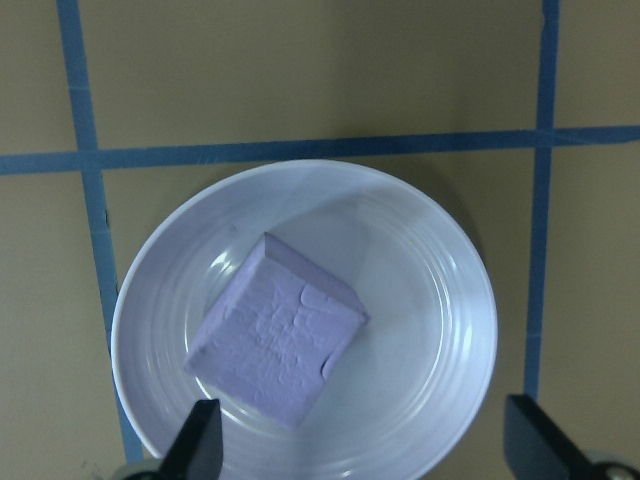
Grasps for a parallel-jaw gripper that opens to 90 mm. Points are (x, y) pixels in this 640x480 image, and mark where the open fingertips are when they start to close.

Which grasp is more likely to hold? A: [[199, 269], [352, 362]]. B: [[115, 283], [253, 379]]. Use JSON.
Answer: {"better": "A", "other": "finger_hits_object"}

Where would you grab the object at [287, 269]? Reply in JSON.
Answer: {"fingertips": [[206, 271], [346, 360]]}

